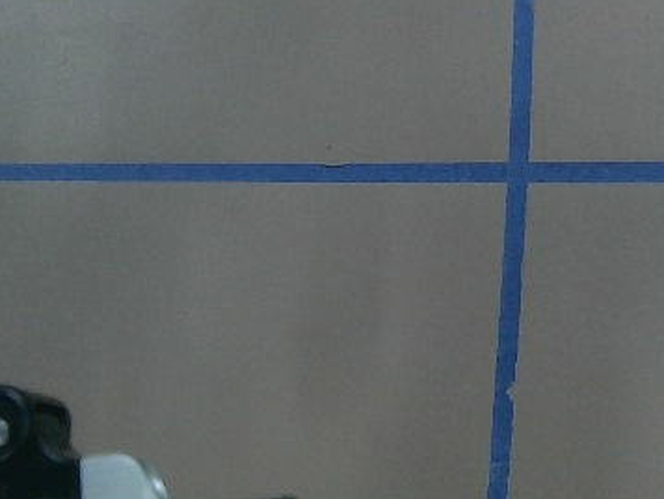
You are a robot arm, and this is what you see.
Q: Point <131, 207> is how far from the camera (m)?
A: 0.477
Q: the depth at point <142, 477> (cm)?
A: 16.8
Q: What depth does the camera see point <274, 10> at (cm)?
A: 46.5
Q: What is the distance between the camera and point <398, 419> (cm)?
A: 40.2
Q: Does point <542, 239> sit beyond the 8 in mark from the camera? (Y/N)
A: Y
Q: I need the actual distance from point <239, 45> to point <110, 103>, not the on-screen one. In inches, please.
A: 3.2
